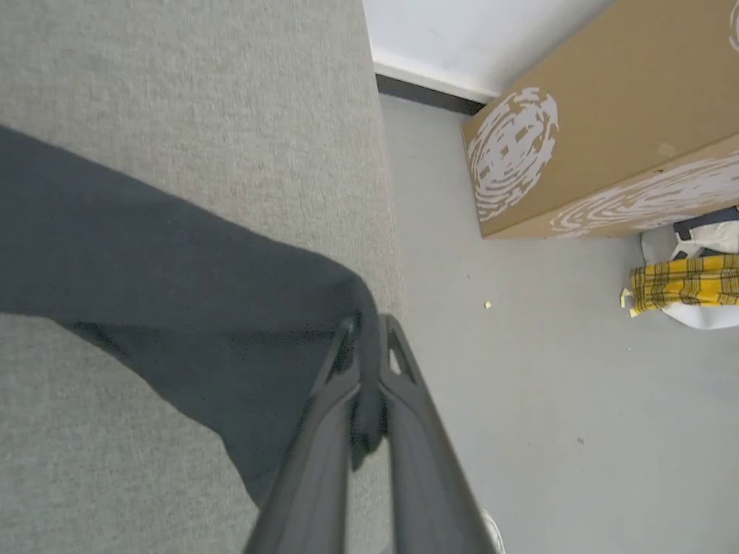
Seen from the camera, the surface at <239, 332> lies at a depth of 158 millimeters.
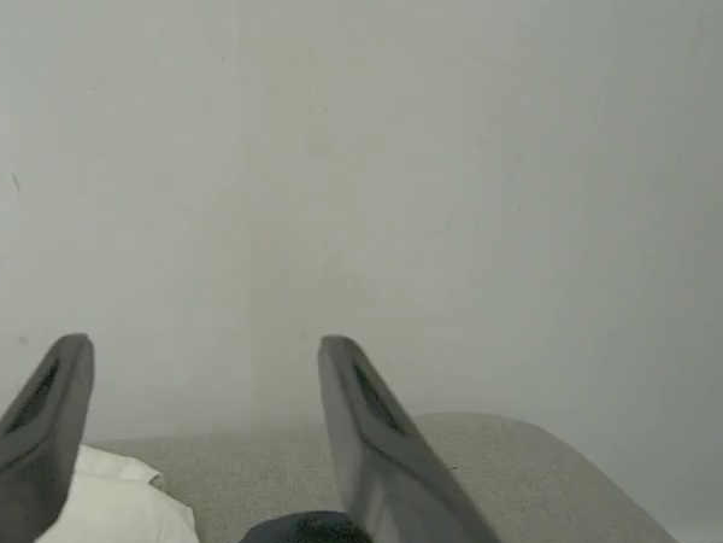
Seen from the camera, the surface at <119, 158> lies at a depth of 471 millimeters.
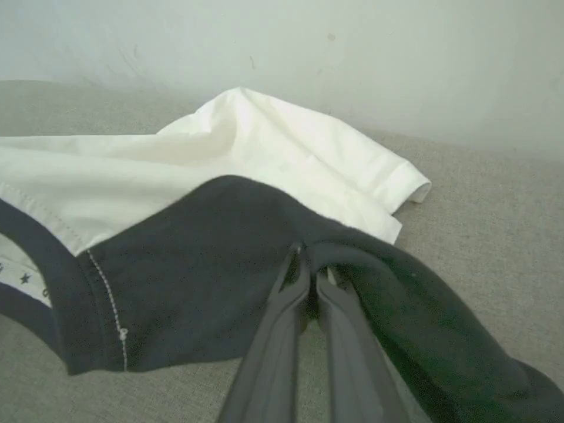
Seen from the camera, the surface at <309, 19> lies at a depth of 356 millimeters.
